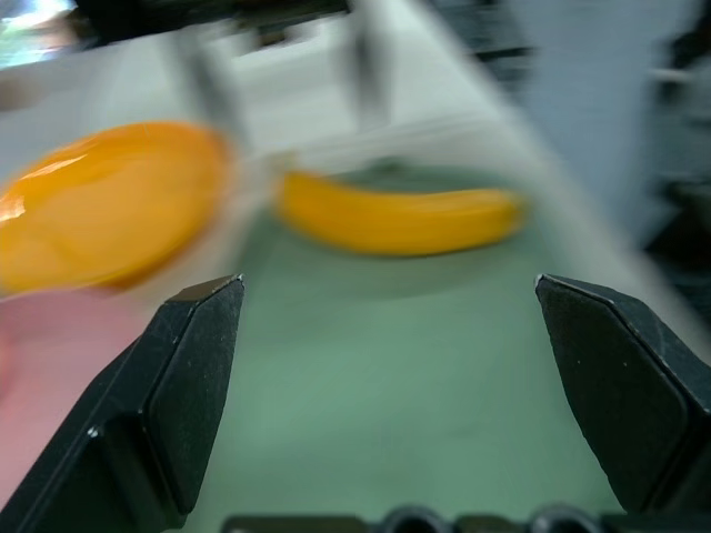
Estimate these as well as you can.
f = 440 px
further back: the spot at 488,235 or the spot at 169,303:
the spot at 488,235
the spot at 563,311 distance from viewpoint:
0.089m
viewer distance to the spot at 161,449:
0.061m
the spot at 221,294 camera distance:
0.086m
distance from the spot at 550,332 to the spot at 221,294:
0.070m
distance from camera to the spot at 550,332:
0.095m
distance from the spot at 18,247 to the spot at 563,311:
0.373m
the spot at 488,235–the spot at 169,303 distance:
0.203m
